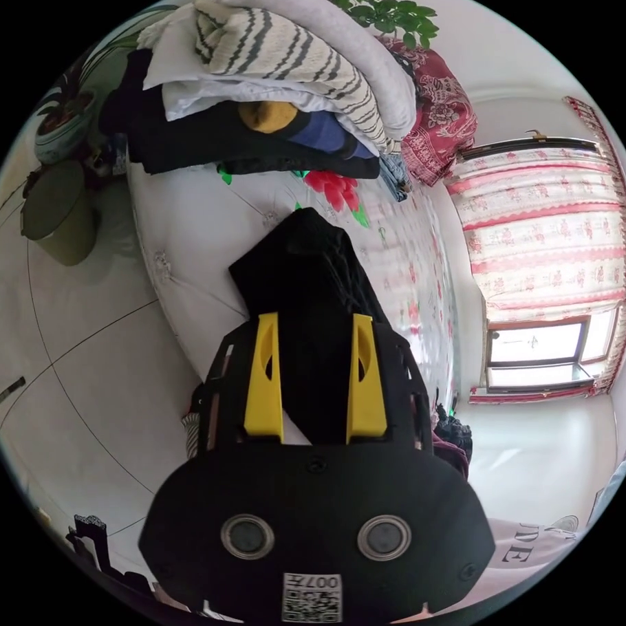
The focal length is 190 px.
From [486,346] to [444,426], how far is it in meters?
1.62

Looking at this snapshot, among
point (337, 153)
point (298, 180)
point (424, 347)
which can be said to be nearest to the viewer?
point (337, 153)

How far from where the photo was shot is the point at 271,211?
0.756 ft

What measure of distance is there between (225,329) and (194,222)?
0.378ft

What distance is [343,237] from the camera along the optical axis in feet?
0.83

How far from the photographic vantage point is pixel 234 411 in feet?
0.21

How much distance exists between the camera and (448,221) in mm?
1499

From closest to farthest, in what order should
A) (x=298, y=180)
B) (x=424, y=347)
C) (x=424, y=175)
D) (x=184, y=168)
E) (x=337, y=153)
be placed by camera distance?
(x=184, y=168) → (x=337, y=153) → (x=298, y=180) → (x=424, y=347) → (x=424, y=175)

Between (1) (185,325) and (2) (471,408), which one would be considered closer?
(1) (185,325)

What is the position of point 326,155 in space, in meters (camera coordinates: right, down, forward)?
(0.017, -0.217, 0.216)

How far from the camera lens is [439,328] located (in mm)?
1131

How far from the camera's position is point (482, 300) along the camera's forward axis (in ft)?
5.13

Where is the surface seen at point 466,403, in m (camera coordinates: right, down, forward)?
(2.221, 1.322, 2.090)

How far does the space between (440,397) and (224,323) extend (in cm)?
158.7

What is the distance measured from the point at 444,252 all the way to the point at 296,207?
199.5cm

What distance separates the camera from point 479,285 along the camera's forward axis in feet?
4.98

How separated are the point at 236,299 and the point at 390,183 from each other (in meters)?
0.74

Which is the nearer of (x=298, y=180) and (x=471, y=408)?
(x=298, y=180)

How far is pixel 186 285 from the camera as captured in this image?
6.64 inches

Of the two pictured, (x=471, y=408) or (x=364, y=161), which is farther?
(x=471, y=408)

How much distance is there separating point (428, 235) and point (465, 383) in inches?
84.67

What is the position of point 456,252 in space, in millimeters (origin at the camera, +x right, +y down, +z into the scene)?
(1449, -621, 1580)

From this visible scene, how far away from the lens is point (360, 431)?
6.0 centimetres
